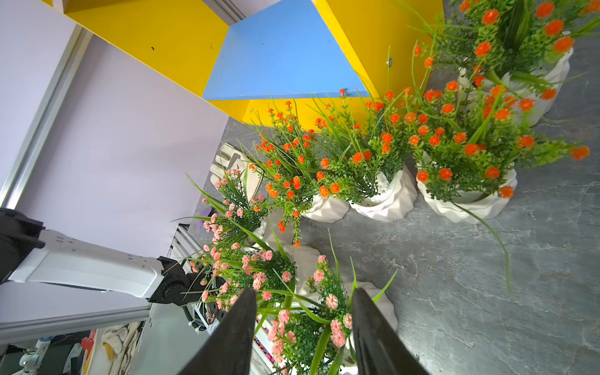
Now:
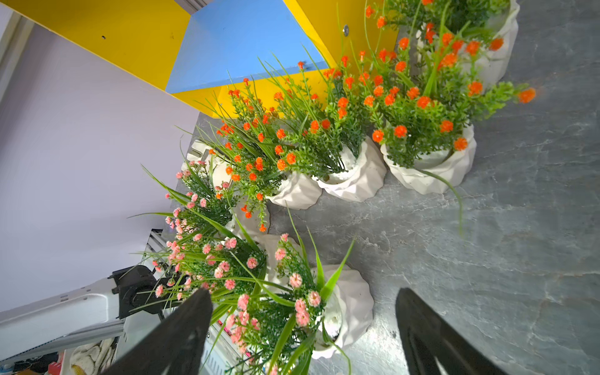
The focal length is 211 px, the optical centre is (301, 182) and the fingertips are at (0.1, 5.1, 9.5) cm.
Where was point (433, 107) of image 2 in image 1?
[481, 155]
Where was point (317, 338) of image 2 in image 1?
[346, 356]
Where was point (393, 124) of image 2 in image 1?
[435, 162]
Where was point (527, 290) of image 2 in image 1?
[563, 333]
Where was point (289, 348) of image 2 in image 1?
[321, 363]
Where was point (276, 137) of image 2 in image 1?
[316, 162]
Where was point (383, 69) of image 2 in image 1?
[428, 107]
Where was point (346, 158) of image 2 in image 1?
[379, 182]
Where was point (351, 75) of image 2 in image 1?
[394, 108]
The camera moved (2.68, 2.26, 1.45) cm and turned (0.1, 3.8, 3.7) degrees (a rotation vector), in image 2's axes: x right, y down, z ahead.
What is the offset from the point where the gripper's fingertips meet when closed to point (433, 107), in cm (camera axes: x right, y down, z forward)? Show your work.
In image 1: (481, 155)
Lens distortion: small
Without the rotation = (481, 155) rotated by (-0.1, -3.8, -3.7) degrees = (456, 146)
Disparity in y = 146 - 107 = 39 px
Pixels from centre = 146 - 182 = -36 px
Depth = (focal length * move down - pixels from centre * move ahead) / disparity = (211 * 2.26 - (-36) * 1.45) / 39 = (476.86 - (-52.2)) / 39 = 529.06 / 39 = 13.6 cm
Right of the camera: about 8.5 cm
Down from the camera: about -4.5 cm
Offset = (right, down, depth) - fingertips = (8.5, -4.5, 13.6) - (0.1, 5.1, 9.5) = (8.4, -9.6, 4.1) cm
Between the fingers? no
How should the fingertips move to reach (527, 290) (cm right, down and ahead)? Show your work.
In image 1: (563, 333)
Lens distortion: small, but non-square pixels can throw off triangulation
Depth by eye: about 20.4 cm
Right of the camera: about 22.0 cm
Down from the camera: about 9.8 cm
Offset = (right, down, depth) - fingertips = (22.0, 9.8, 20.4) - (0.1, 5.1, 9.5) = (21.9, 4.7, 10.9) cm
Between the fingers? no
